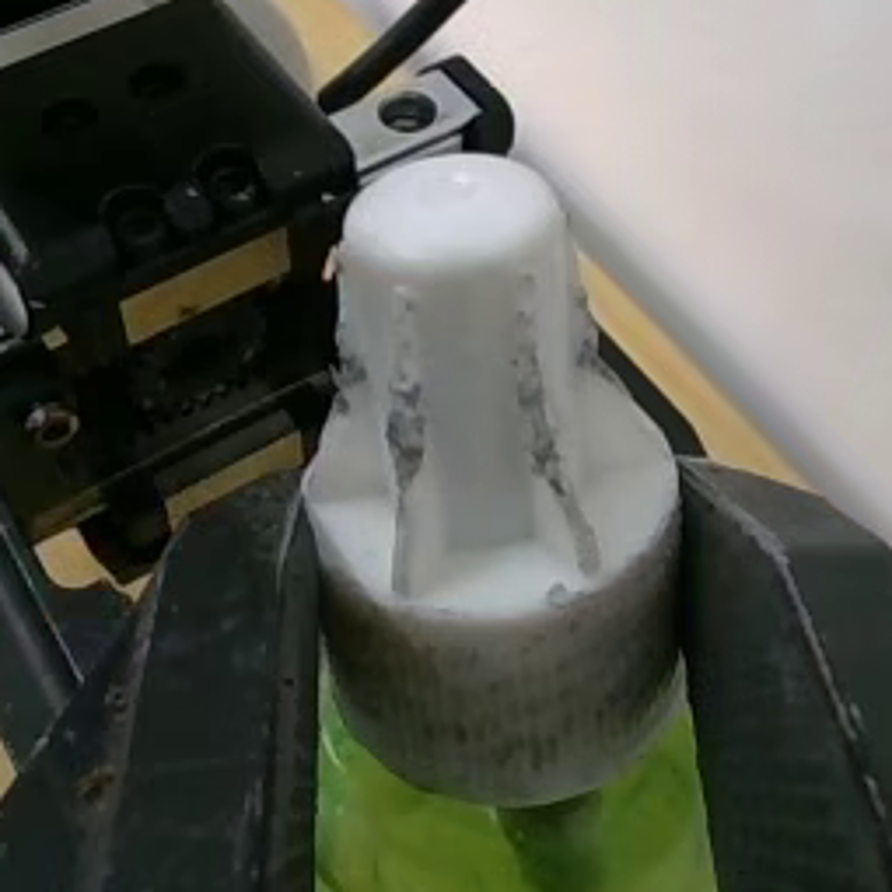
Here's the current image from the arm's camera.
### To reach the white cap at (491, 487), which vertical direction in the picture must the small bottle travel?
up

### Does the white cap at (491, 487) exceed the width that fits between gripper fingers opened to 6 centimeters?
no

